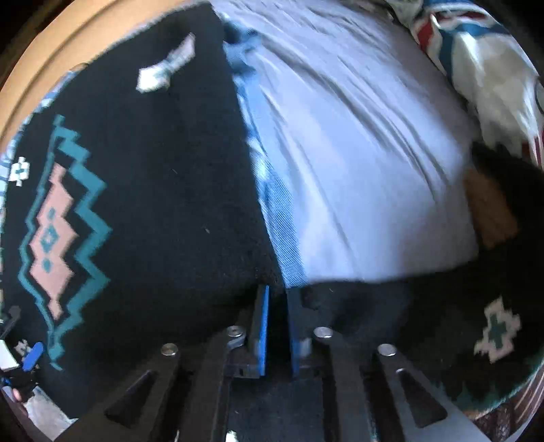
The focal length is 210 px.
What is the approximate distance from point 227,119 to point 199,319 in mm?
133

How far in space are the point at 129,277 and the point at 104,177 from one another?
8.4cm

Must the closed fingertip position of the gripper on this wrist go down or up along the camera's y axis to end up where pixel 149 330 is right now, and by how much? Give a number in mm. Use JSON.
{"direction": "down", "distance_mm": 27}

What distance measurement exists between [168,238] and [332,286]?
10.4 cm

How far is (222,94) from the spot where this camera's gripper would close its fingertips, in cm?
15.0

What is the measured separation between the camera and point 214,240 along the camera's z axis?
120mm

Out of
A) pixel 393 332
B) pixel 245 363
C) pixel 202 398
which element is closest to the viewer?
pixel 202 398

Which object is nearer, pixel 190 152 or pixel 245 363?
pixel 245 363

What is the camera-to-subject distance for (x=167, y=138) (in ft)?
0.422

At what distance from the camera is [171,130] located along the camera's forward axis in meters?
0.129

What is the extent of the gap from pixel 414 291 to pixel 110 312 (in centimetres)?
21.6

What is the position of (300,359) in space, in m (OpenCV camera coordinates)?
(0.010, 0.044, 0.063)

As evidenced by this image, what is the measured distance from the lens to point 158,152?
0.418 ft

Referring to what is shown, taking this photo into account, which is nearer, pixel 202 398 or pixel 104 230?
pixel 202 398

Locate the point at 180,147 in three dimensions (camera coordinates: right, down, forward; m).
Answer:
(-0.063, -0.060, 0.127)

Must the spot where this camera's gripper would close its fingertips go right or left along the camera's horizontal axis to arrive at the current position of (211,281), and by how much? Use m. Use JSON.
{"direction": "left", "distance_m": 0.036}

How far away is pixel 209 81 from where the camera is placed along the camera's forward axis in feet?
0.444

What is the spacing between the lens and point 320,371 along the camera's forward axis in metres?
0.060

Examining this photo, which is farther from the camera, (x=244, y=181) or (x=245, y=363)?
(x=244, y=181)

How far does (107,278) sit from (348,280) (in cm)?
16.5

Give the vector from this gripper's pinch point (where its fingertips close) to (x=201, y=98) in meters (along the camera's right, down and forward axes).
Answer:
(-0.056, -0.141, 0.003)

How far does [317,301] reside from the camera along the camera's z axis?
0.115m

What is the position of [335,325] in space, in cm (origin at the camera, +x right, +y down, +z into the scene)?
(3.7, 5.3, 11.0)

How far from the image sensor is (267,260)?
0.391 feet

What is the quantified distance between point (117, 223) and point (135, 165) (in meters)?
0.044

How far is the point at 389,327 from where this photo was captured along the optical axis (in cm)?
10.9

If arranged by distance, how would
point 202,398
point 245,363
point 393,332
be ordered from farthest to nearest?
point 393,332, point 245,363, point 202,398
